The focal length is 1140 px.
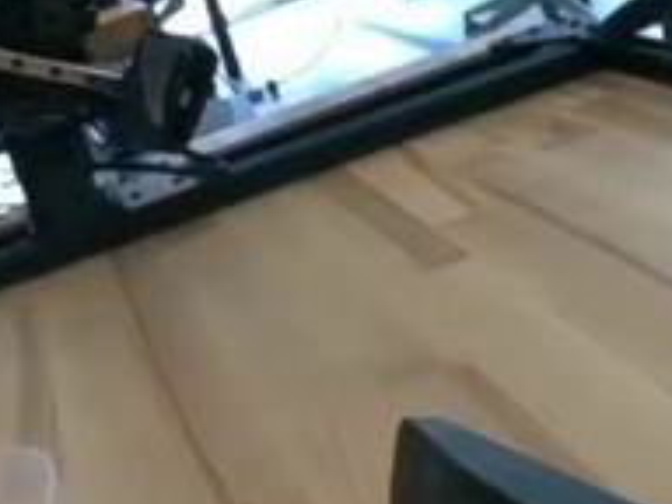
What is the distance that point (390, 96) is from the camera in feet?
2.742

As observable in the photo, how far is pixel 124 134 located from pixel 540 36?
36.9 cm

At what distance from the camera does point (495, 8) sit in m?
3.754

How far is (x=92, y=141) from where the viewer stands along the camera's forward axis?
2.482 feet

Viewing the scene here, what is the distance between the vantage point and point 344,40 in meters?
3.838

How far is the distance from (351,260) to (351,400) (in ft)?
0.484

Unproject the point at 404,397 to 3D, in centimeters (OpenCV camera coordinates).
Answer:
(2.5, 5.9, 48.8)

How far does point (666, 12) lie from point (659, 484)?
47.6cm

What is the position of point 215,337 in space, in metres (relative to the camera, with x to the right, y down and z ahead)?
(-0.061, 0.043, 0.580)

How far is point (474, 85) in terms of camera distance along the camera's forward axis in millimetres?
813

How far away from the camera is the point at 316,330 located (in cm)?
56.2

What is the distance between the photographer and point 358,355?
530 mm

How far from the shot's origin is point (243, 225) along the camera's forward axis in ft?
2.381

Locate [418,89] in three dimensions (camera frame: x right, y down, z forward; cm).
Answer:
(5.2, -11.4, 84.2)

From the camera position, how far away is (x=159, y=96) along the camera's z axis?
57.8cm

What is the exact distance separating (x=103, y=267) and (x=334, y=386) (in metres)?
0.267
